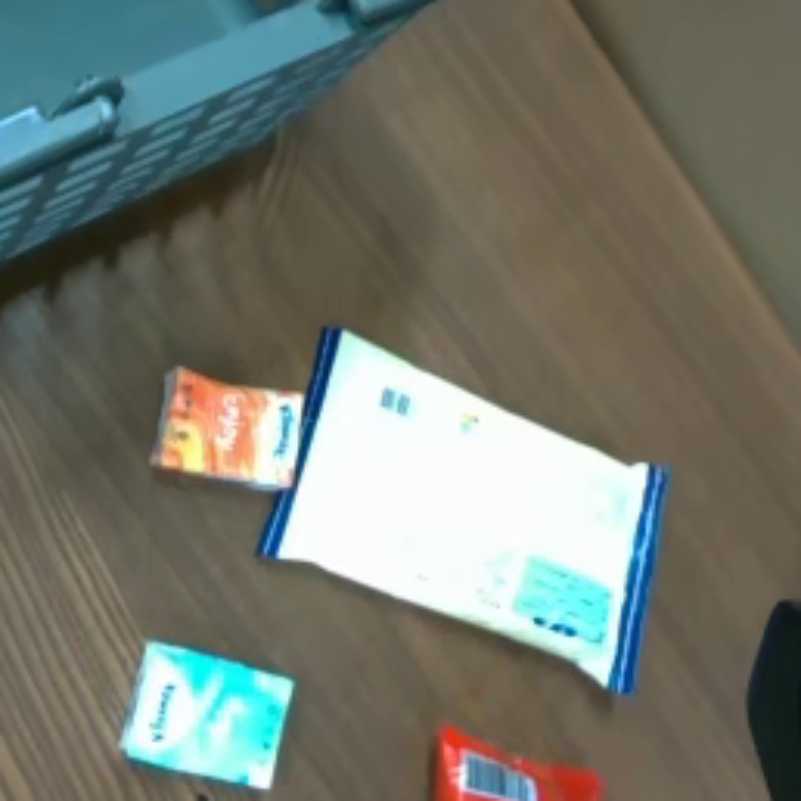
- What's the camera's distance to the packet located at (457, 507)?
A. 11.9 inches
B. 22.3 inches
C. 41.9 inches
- B.
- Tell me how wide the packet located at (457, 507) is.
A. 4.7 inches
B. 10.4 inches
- A.
